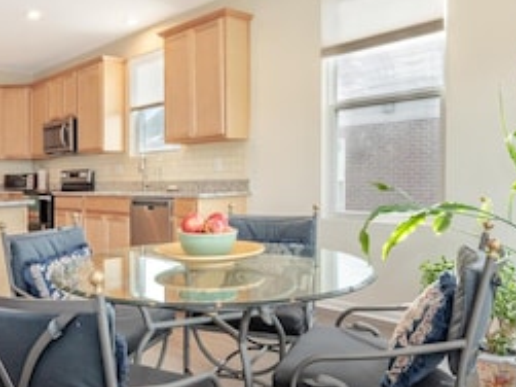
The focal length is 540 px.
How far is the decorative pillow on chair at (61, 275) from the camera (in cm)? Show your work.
Edges: (24, 272), (87, 272)
True size ≈ 24.4 cm
Size in the image = 87 − 24 = 63 px
Distance = focal length × true size ÷ size in the image = 540 × 24.4 ÷ 63 = 209.1 cm
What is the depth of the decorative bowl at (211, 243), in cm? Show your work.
Edges: (179, 241), (236, 240)
True size ≈ 22.9 cm
Size in the image = √((236 − 179)² + (241 − 240)²) = 57 px
Distance = focal length × true size ÷ size in the image = 540 × 22.9 ÷ 57 = 216.9 cm
